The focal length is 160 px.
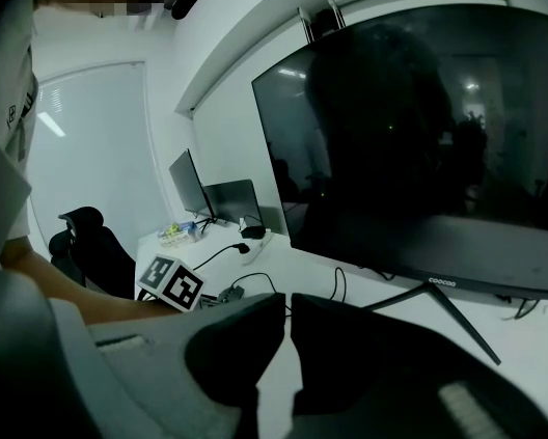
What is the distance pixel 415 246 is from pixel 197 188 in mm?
876

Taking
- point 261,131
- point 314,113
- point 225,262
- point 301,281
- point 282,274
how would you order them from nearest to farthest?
point 314,113, point 301,281, point 282,274, point 225,262, point 261,131

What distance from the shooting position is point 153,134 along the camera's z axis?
1.133 m

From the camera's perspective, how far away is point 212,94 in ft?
3.173

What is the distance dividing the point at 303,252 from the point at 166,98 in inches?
71.06

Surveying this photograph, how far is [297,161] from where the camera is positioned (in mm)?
255

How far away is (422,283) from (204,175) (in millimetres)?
1711

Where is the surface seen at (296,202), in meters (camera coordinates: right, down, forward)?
(0.043, -0.033, 0.302)

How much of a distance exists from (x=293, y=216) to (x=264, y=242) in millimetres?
319

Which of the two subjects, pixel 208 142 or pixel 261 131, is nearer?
pixel 261 131

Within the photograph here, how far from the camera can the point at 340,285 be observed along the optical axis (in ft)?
1.119

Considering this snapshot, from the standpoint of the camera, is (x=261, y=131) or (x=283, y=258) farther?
(x=261, y=131)

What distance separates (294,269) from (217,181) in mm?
1142

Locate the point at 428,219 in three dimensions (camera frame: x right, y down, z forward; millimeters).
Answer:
(193, 1, 144)

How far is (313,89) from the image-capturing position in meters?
0.176

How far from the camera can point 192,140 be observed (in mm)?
1367

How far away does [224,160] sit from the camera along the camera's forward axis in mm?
1123

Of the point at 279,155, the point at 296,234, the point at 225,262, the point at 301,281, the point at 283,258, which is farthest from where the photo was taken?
the point at 225,262

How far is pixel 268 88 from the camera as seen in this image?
224 millimetres

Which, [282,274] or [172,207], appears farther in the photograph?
[172,207]

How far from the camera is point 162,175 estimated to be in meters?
1.255

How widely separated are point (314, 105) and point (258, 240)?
1.653ft

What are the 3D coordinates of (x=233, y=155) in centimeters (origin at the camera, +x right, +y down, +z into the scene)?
(-28.7, -44.2, 102.3)
